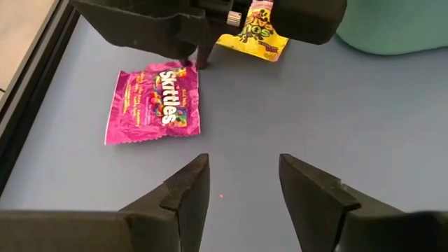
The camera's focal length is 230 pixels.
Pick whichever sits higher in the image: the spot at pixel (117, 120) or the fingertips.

the spot at pixel (117, 120)

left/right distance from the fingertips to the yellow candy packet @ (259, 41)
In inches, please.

0.8 inches to the right

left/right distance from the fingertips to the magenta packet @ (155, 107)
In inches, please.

2.8 inches to the left

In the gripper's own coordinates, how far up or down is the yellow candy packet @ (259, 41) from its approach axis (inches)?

2.3 inches up

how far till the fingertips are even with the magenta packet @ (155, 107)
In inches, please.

~3.5 inches

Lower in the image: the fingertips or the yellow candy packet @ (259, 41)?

the fingertips

